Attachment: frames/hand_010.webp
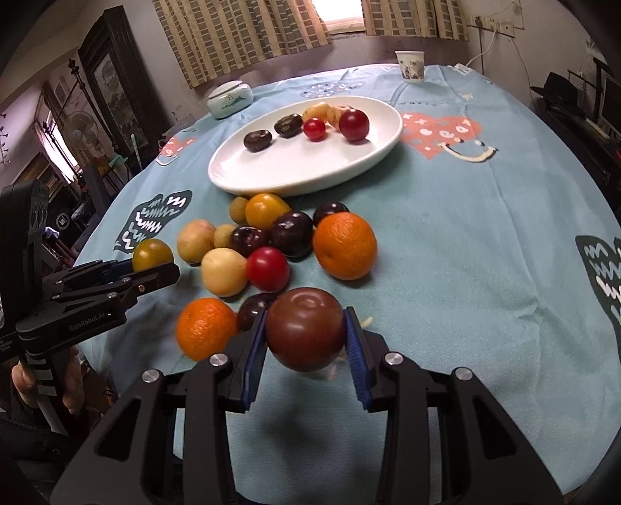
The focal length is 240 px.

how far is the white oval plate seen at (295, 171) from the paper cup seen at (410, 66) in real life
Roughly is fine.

44 cm

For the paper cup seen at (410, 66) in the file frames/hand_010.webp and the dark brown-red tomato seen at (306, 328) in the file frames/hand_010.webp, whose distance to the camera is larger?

the paper cup

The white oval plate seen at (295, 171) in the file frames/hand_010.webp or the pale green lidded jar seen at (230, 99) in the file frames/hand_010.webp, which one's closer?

the white oval plate

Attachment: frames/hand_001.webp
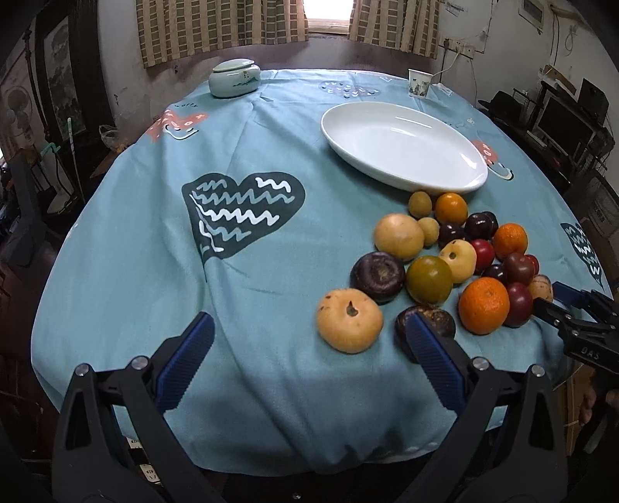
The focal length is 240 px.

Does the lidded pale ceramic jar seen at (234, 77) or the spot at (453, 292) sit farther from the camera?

the lidded pale ceramic jar seen at (234, 77)

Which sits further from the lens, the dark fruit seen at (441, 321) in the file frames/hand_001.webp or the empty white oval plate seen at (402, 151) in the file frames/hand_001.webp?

the empty white oval plate

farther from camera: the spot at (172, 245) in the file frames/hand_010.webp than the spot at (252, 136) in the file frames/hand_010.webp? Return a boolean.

false

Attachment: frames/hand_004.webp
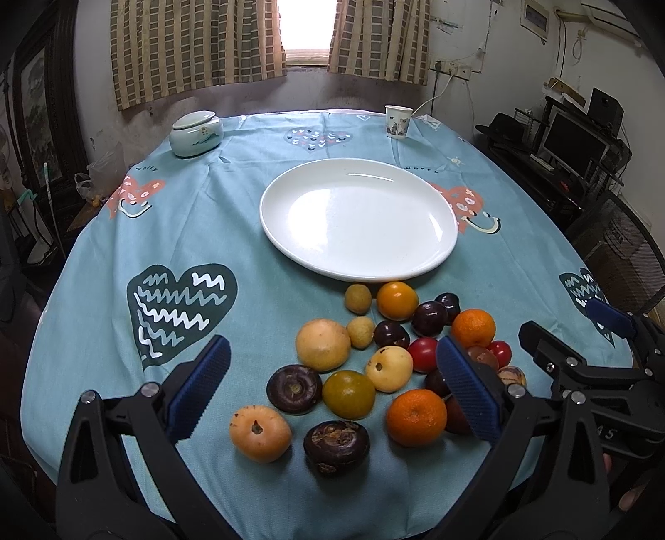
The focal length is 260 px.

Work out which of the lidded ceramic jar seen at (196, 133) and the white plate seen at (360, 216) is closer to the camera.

the white plate

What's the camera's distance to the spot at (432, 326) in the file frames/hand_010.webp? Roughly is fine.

13 cm

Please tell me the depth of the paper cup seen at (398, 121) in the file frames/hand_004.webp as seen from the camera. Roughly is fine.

55 cm

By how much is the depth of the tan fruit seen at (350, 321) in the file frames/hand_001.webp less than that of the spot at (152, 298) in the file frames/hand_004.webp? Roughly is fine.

9 cm

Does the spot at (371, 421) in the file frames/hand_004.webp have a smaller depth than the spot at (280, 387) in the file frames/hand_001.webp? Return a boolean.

false

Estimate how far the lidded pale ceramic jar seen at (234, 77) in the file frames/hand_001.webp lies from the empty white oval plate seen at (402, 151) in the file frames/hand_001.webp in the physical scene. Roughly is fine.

42 cm

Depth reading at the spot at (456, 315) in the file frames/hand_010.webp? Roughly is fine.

12 cm

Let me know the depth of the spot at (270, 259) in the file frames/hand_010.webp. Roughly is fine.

16 cm

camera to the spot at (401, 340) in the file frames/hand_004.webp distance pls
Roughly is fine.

20 cm

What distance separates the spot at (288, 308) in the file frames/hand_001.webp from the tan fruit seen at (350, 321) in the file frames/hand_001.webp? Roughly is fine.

5 cm

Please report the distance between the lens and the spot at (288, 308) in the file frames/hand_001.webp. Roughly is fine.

17 cm

